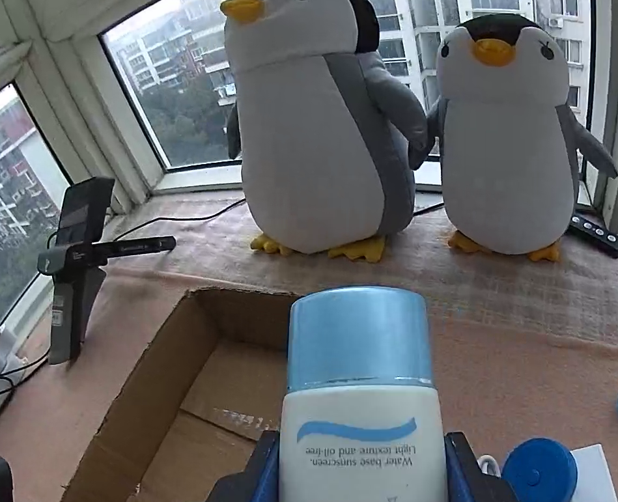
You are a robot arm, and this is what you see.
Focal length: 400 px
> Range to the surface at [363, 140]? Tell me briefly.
I'd estimate 33.6 cm.
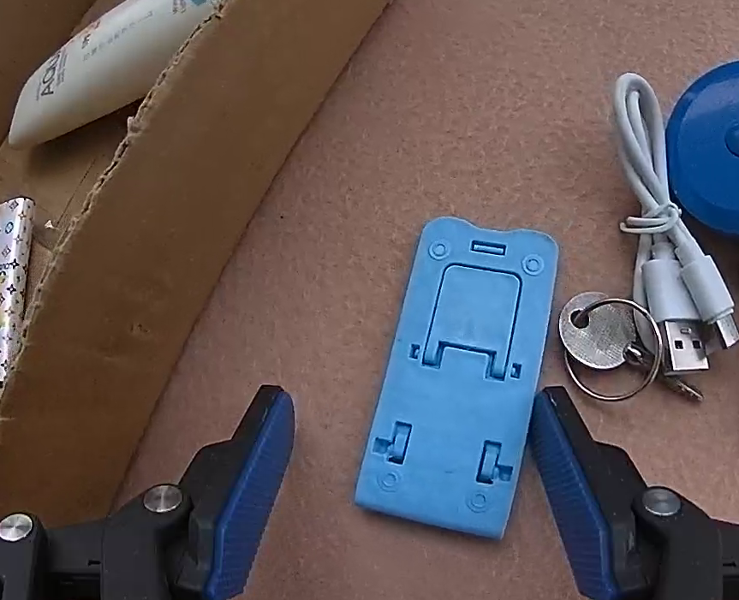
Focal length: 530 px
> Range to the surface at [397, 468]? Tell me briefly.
I'd estimate 11.9 cm.
